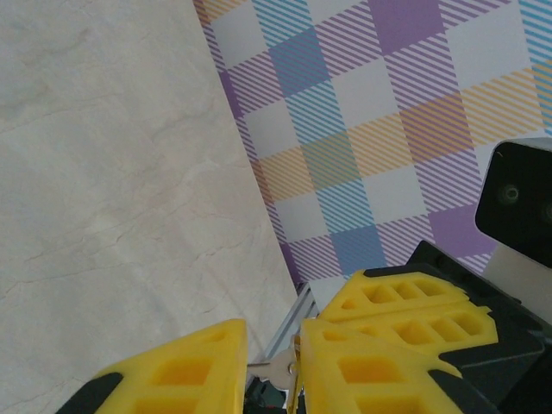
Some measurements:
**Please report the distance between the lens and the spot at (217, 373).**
The depth is 64 millimeters.

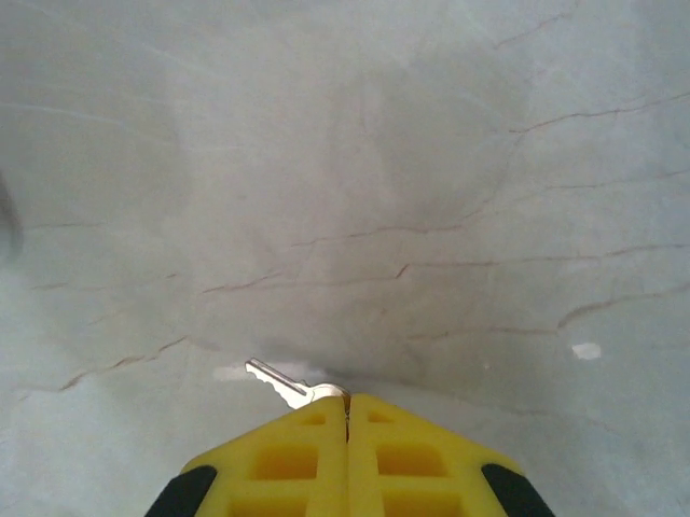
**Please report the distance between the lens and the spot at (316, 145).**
The depth is 88 millimeters.

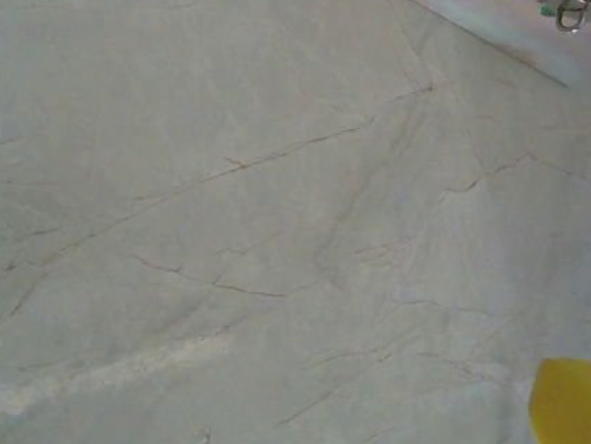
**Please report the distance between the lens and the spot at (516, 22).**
The depth is 214 millimeters.

